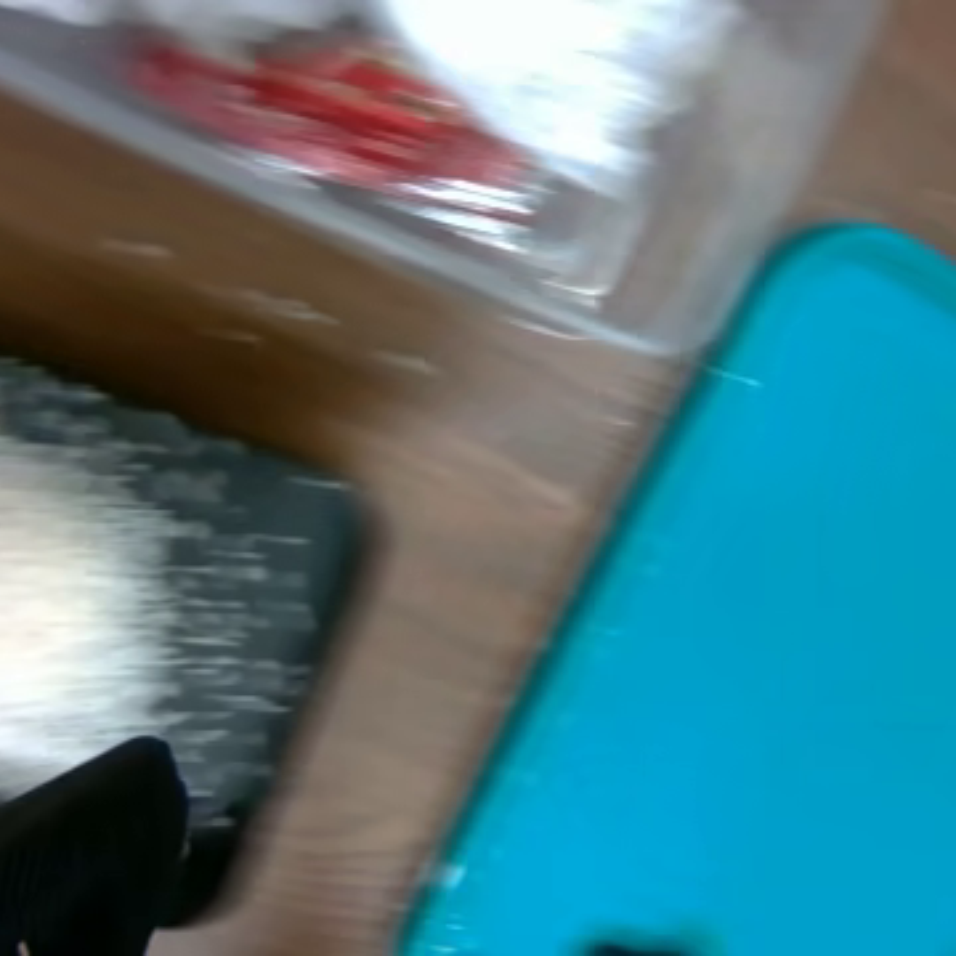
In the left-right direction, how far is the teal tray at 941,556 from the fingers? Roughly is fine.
Right by 16 centimetres.
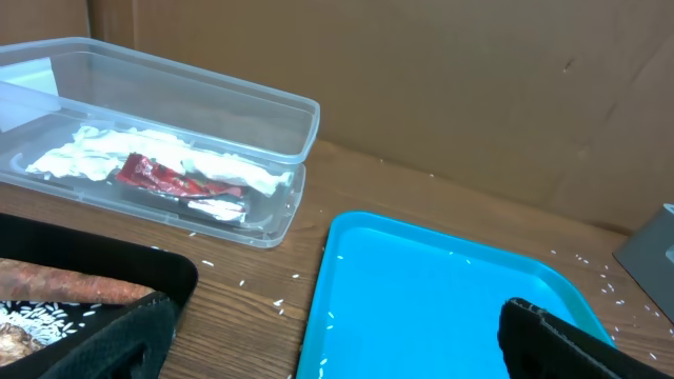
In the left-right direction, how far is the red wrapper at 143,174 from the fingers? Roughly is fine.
Left by 19 centimetres.
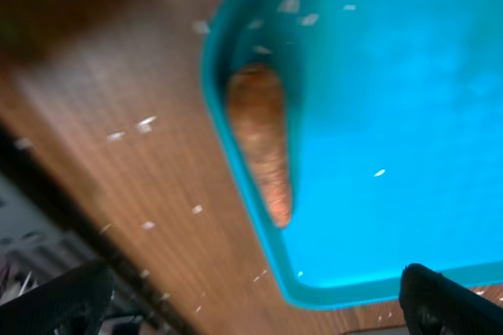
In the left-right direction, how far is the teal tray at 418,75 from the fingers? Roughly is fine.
Right by 8 centimetres.
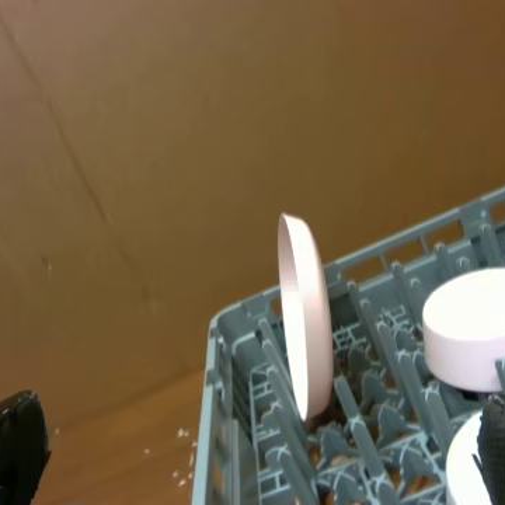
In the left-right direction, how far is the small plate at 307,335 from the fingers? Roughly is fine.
Right by 3 centimetres.
